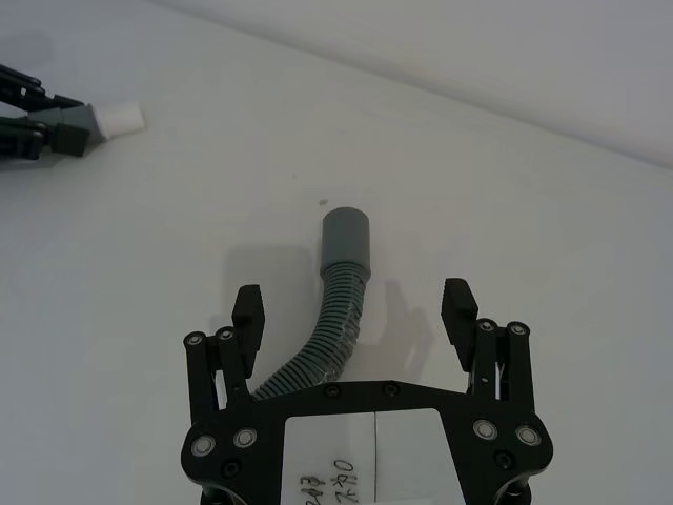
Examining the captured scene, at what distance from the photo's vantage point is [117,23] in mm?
380

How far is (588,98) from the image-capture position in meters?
0.314

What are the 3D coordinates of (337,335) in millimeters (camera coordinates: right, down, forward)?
(-1, 36, 178)

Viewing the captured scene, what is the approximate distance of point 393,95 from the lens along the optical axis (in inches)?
13.59

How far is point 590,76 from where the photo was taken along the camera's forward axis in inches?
11.96

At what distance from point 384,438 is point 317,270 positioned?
15.4 cm

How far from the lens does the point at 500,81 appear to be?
33.7 centimetres

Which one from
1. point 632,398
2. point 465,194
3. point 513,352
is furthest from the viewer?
point 465,194

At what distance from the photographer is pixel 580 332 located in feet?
0.752

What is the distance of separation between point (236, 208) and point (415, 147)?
141 mm

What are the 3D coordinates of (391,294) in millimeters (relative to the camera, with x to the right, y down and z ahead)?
(31, 25, 243)

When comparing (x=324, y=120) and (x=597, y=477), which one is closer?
(x=597, y=477)

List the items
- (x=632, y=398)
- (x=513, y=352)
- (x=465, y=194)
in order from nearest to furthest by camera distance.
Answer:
(x=513, y=352), (x=632, y=398), (x=465, y=194)

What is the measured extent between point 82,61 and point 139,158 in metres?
0.136

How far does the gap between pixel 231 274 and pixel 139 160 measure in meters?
0.113

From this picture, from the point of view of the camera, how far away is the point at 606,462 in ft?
0.612

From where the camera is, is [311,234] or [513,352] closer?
[513,352]

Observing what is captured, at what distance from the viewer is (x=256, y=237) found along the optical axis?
261mm

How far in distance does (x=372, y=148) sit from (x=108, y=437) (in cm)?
23.9

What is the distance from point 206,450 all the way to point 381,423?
0.147 ft

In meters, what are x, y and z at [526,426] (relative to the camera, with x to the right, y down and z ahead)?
(0.049, 0.045, 0.107)

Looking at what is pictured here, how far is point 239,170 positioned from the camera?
0.285m

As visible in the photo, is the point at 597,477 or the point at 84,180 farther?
the point at 84,180
